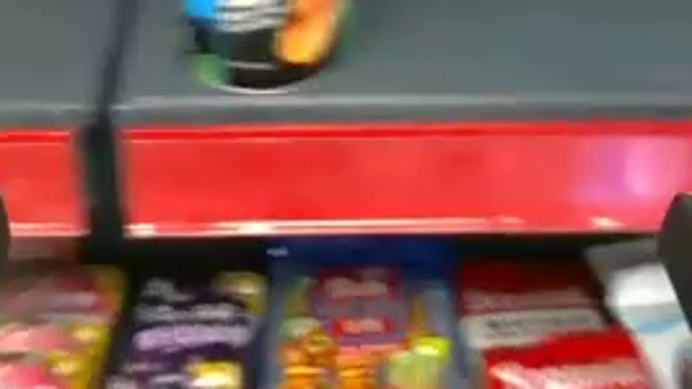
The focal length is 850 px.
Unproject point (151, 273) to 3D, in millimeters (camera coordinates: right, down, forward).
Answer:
(-169, 70, 726)

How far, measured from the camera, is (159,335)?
0.679m

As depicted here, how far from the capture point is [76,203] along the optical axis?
29.3cm

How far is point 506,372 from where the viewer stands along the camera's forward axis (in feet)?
2.132

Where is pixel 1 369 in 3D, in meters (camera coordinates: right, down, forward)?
(-0.263, 0.134, 0.622)

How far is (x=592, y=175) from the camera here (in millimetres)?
299

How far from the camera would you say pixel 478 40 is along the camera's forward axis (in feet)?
1.075

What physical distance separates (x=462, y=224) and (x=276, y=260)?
42.8 centimetres

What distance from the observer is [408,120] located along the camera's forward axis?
0.966 ft

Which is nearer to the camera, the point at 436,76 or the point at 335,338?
the point at 436,76

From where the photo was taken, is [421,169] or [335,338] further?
[335,338]

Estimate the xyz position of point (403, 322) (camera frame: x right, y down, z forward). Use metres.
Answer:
(0.045, 0.103, 0.678)

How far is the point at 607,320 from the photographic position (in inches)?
27.09

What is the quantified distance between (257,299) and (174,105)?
0.425m

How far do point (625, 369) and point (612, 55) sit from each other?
39.2 cm

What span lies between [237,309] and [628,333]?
311 millimetres

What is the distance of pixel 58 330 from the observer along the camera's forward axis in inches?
26.08

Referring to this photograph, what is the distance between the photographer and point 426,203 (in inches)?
11.72

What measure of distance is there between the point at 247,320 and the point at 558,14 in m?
0.420

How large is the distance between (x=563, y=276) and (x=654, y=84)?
0.451 meters

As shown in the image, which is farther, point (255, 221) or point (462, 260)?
point (462, 260)
